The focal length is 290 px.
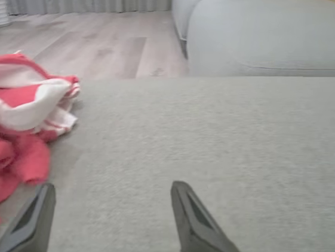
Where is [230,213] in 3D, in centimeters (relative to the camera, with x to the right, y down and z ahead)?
(4.1, 5.6, 19.4)

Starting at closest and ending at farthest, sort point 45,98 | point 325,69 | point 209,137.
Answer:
point 45,98 → point 209,137 → point 325,69

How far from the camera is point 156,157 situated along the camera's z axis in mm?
242

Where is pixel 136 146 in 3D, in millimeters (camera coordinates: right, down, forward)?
(-27, 18, 254)

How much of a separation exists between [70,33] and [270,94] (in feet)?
8.20

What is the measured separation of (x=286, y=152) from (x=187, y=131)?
8.2cm

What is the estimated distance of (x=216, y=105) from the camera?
1.089 feet

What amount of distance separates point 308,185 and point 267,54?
488mm

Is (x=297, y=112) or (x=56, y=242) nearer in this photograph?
(x=56, y=242)

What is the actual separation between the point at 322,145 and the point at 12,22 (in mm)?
3579

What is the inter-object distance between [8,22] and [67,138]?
3245mm

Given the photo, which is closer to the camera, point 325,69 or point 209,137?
point 209,137

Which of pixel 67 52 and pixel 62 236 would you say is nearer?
pixel 62 236

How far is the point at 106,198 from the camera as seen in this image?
19.9 centimetres

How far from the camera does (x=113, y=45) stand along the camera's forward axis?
85.05 inches

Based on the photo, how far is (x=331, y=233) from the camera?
18.4 centimetres

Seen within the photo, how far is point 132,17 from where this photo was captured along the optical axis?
327.4cm

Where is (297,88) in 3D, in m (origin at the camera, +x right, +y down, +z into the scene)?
(0.149, -0.042, 0.381)

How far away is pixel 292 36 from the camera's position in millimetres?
723

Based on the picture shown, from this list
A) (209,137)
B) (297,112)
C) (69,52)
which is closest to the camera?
(209,137)

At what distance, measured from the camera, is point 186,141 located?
0.867 feet

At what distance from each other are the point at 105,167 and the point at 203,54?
840mm

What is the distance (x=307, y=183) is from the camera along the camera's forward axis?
22.0cm
